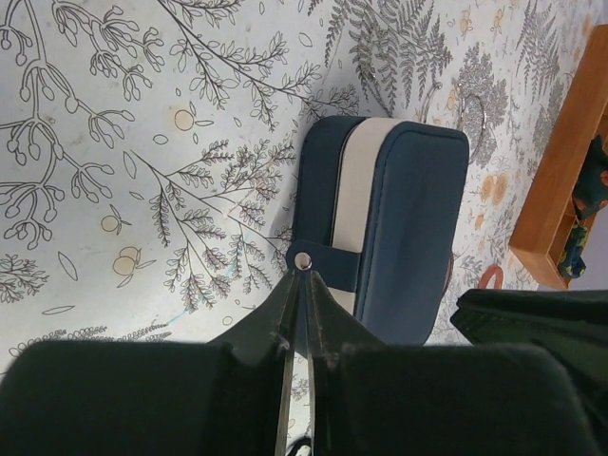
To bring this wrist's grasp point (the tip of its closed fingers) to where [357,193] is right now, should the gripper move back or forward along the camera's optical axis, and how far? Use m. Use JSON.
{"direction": "forward", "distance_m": 0.033}

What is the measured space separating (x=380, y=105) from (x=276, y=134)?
0.091 meters

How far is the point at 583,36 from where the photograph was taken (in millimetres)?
507

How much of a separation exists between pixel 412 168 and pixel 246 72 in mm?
99

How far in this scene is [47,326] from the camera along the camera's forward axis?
0.147 meters

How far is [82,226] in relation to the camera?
5.76 inches

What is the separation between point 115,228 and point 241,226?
0.064 meters

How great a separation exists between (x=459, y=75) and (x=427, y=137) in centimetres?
14.9

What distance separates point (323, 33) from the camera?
7.97 inches

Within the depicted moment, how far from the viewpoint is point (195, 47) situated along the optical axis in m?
0.158

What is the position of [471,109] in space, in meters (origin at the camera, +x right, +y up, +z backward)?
(0.154, 0.115, -0.341)

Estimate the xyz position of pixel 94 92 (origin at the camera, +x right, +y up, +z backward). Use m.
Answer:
(-0.080, 0.053, -0.137)

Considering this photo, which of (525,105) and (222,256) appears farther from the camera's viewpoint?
(525,105)

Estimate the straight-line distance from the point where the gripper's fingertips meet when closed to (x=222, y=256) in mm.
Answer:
62

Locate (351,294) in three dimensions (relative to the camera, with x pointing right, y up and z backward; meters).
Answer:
(0.024, -0.032, -0.195)

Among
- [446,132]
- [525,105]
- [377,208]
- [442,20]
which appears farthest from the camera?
[525,105]

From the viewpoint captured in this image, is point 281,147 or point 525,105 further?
point 525,105

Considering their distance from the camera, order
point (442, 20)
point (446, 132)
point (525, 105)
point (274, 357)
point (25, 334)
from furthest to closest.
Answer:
point (525, 105)
point (442, 20)
point (446, 132)
point (25, 334)
point (274, 357)

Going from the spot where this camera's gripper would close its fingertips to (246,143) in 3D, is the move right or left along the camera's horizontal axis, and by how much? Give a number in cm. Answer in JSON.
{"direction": "left", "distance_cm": 2.7}

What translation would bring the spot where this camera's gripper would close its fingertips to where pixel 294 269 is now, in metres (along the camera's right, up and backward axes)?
(-0.003, -0.002, -0.063)

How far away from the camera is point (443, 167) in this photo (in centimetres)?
22.2

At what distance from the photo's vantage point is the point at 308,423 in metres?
0.291

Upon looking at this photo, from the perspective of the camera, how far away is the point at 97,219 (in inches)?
5.89

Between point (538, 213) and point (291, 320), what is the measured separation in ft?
1.691

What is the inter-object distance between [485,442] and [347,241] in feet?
0.531

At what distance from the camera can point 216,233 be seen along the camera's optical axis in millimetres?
190

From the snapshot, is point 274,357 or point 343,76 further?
point 343,76
